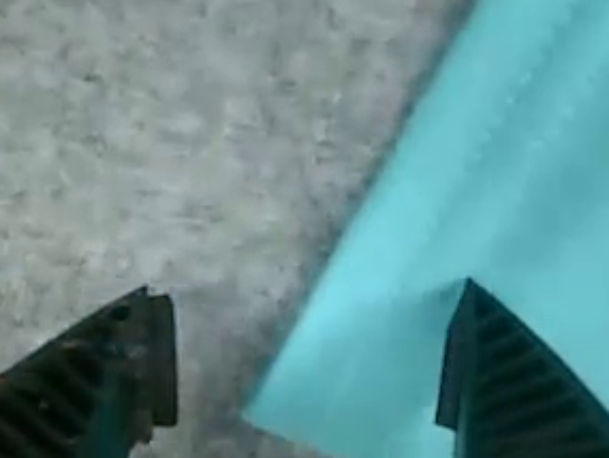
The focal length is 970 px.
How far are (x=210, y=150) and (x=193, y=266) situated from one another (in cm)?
1.7

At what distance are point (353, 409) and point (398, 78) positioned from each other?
48mm

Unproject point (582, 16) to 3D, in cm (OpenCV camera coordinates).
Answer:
(3.1, -2.4, 11.0)

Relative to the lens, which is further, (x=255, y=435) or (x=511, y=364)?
(x=255, y=435)

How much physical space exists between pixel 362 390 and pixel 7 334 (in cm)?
5.0

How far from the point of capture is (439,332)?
13.1 cm

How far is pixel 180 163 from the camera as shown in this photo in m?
0.120

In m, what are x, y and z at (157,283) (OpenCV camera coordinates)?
(-0.020, 0.007, 0.130)

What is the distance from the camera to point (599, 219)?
122 mm

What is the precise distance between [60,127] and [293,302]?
0.129 ft

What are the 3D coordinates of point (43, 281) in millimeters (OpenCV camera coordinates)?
(-35, 7, 129)

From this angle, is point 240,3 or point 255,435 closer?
point 240,3

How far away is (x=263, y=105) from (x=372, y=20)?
17 millimetres

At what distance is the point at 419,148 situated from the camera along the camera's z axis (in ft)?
0.387

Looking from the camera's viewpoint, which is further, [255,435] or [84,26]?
[255,435]

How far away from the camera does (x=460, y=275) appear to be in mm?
125

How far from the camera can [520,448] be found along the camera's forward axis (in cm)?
9.9

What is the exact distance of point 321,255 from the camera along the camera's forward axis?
5.05 inches

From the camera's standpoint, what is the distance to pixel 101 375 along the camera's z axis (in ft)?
0.369

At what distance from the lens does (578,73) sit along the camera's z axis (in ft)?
0.366

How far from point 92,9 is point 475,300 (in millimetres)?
57
